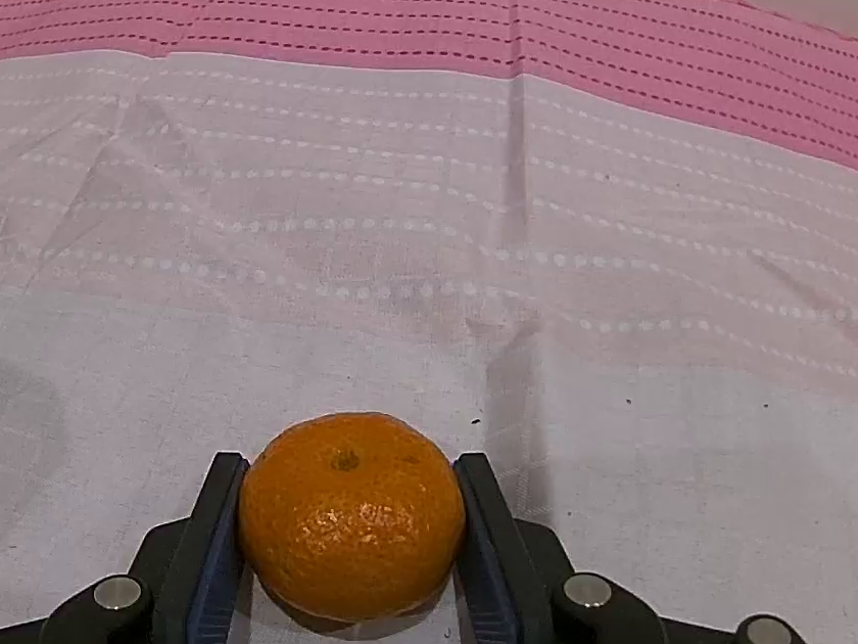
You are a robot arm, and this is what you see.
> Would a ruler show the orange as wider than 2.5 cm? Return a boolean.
true
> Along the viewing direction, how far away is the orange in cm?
I'd estimate 9.0 cm.
